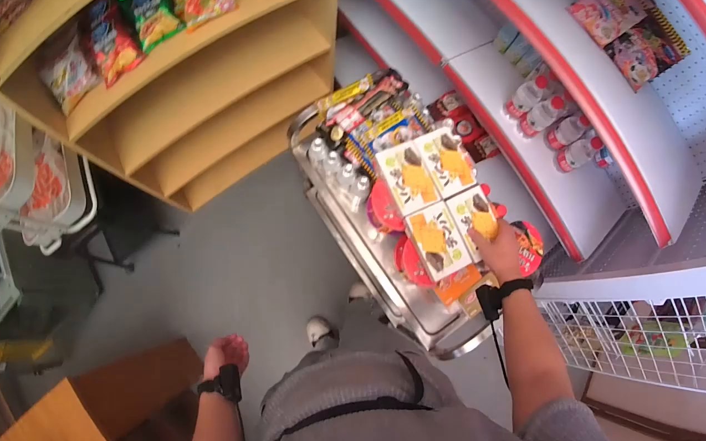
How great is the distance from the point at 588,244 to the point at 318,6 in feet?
3.546

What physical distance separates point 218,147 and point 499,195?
1.053m

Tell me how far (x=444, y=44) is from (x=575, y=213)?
619 millimetres

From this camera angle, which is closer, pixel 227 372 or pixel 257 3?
pixel 227 372

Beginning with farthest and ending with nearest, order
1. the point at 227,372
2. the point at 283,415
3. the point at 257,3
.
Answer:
the point at 257,3
the point at 227,372
the point at 283,415

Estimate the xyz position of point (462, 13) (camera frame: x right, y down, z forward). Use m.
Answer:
(0.346, -0.664, 0.905)

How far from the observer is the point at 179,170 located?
1.213 m

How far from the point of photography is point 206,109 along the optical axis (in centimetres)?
103.5

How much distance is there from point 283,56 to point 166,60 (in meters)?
0.430

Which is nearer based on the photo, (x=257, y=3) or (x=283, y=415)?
(x=283, y=415)

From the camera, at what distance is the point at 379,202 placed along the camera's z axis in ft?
2.542

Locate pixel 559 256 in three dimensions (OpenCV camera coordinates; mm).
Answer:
(758, 140, 1090)

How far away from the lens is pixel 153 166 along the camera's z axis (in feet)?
3.602

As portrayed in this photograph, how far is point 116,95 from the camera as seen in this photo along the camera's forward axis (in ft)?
2.186

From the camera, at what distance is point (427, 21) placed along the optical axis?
892mm

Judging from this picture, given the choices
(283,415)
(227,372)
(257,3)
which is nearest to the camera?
(283,415)

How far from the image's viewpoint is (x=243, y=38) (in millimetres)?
932

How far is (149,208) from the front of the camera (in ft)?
4.633

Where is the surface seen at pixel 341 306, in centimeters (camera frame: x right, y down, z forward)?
(-5.6, 39.3, 151.9)

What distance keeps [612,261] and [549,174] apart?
0.348 metres

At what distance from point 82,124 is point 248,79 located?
570 mm

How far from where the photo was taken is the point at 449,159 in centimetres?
71.1
